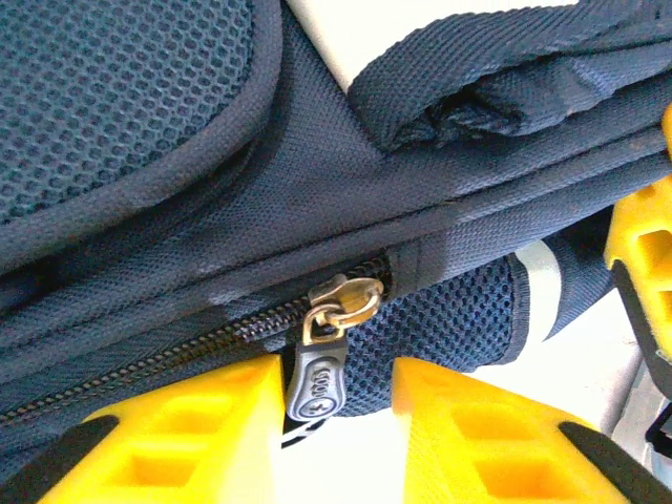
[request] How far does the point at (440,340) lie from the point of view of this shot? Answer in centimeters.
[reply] around 9.8cm
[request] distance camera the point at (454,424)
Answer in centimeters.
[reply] around 6.4cm
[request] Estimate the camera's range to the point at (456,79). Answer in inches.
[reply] around 2.8in
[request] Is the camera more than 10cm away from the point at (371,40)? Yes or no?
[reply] no
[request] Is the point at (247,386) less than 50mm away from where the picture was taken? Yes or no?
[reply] no
